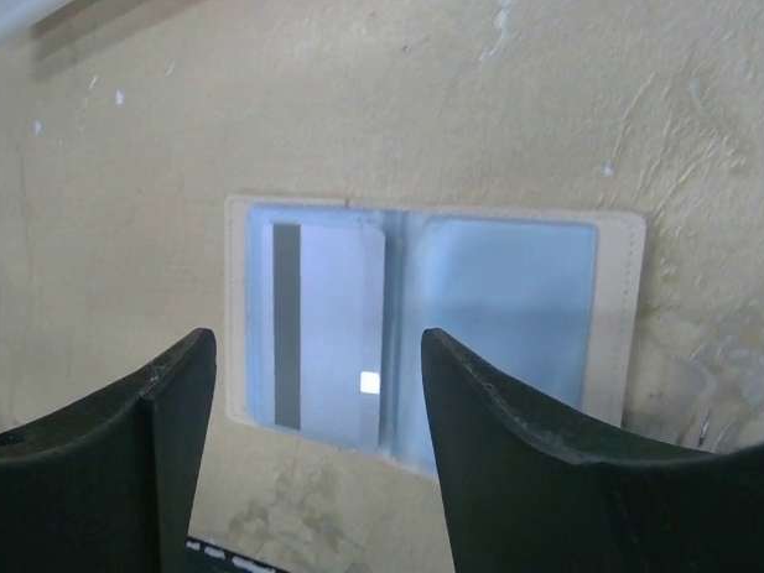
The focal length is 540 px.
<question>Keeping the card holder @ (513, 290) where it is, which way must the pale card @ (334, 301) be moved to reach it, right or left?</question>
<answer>right</answer>
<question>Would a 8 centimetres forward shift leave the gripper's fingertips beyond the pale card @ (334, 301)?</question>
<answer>yes</answer>
